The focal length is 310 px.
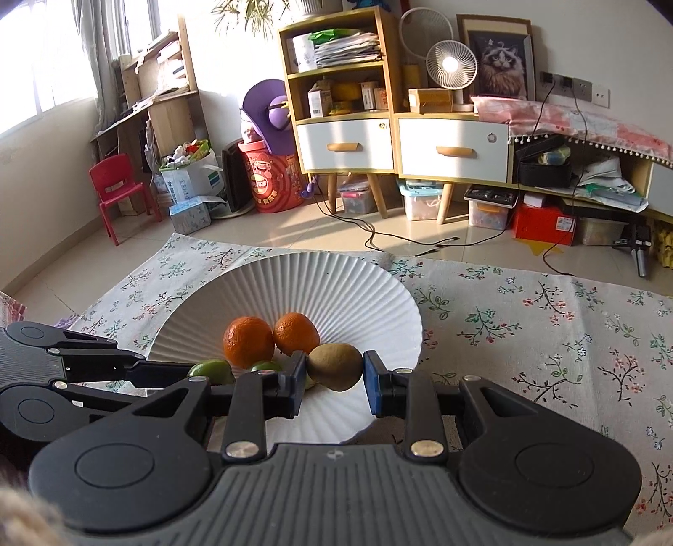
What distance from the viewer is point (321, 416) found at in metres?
0.177

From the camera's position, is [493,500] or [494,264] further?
[494,264]

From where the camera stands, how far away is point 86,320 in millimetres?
343

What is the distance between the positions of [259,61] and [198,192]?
29.39 inches

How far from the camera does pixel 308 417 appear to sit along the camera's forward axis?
0.593 feet

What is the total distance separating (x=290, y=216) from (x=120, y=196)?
1065mm

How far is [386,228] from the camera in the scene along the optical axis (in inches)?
44.11

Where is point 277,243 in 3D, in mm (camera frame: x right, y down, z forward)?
(-207, -155, 1144)

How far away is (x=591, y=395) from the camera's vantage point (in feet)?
0.529

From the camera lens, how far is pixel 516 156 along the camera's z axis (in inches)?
31.34

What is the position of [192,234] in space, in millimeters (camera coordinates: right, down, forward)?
(-666, -240, 1366)

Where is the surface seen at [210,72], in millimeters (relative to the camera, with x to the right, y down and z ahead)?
(-672, -1171, 1324)

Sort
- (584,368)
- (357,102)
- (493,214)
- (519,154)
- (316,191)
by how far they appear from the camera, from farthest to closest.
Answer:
(316,191) > (357,102) > (493,214) > (519,154) > (584,368)

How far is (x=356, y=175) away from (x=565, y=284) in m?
1.037

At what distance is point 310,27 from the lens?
2.698 feet

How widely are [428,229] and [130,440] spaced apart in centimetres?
111.7

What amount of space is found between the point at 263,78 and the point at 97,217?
167.5 cm

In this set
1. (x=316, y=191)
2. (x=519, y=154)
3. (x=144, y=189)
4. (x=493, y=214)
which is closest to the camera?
(x=519, y=154)

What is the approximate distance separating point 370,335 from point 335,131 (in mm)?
982

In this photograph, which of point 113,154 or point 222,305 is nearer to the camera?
point 222,305

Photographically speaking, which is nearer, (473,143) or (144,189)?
(473,143)

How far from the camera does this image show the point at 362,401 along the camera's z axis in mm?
176

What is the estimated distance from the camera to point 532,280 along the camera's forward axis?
0.895 feet
